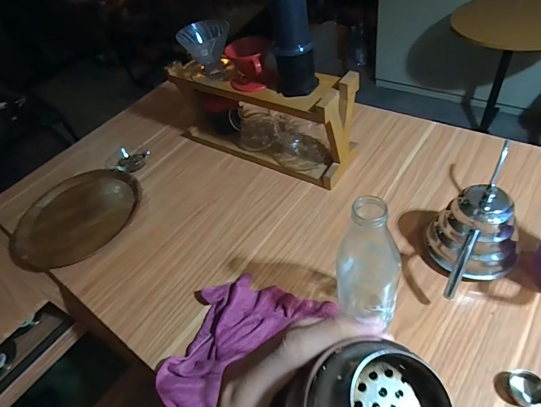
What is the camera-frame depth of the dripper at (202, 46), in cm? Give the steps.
Opposite edges: (209, 19), (209, 74)
Physical span parallel to the image plane ~ 12.3 cm
Apparent span = 74 - 19 = 55 px
Focal length ~ 360 px
Depth = focal length * physical span / apparent span = 360 * 12.3 / 55 = 80.5 cm
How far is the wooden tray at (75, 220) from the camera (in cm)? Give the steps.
Opposite edges: (15, 262), (134, 177)
Physical span parallel to the image plane ~ 35.6 cm
Apparent span = sqrt((134 - 15)**2 + (262 - 177)**2) = 146 px
Depth = focal length * physical span / apparent span = 360 * 35.6 / 146 = 87.8 cm
